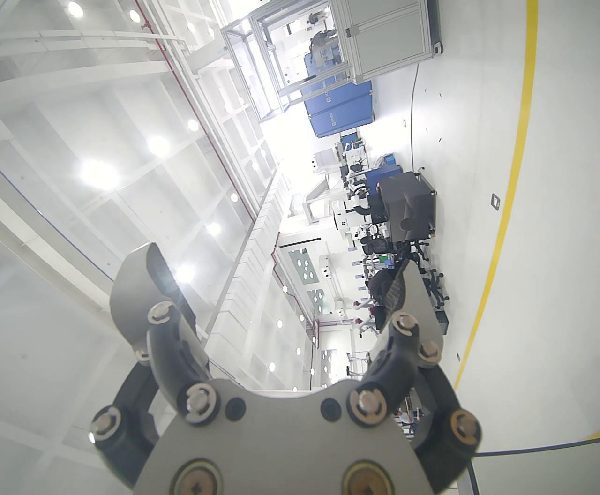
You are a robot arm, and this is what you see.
Depth estimate for the surface at (100, 109), please. Give it in m. Answer: 3.38 meters
Depth of the surface at (103, 342) from the viewer? Give it in m. Answer: 2.89 meters
Can you estimate how far the surface at (416, 210) is from the surface at (56, 283)? Give it in m. Answer: 4.15 meters
Which sits further from the lens, the surface at (416, 190) or the surface at (56, 283)? Answer: The surface at (416, 190)
Can you estimate how far the surface at (186, 161) is from the surface at (416, 190)? Give it in m. Answer: 4.55 meters
what is distance of the surface at (270, 209) to the camera
Give it in m. Answer: 6.72 meters
